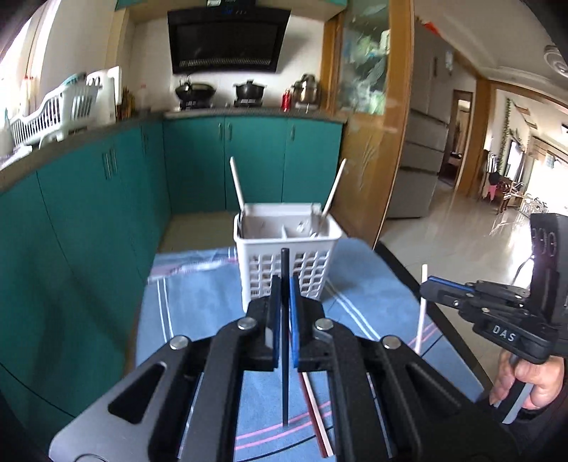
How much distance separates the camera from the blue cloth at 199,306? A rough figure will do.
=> The distance from the camera to the blue cloth at 199,306 comes out to 14 inches.
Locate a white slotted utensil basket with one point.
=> 264,247
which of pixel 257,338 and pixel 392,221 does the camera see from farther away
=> Between pixel 257,338 and pixel 392,221, the object deeper in the scene is pixel 392,221.
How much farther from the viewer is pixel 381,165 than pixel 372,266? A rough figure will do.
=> The distance from the camera to pixel 381,165 exceeds that to pixel 372,266 by 26 inches.
